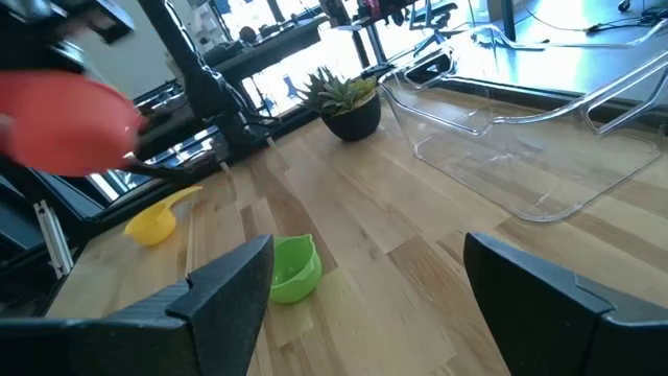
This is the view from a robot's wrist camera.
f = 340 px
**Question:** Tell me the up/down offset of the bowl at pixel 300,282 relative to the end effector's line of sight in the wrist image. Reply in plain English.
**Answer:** To bring the jaws onto the bowl at pixel 300,282 vertically in the wrist view, the gripper should travel 5 inches down.

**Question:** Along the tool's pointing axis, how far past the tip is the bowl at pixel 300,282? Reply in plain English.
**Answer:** Projected onto the approach axis, the distance from the fingertips to the bowl at pixel 300,282 comes to 6 inches.

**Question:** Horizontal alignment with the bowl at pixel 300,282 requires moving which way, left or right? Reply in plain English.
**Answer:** Aligning the TCP with the bowl at pixel 300,282 requires a shift to the left.

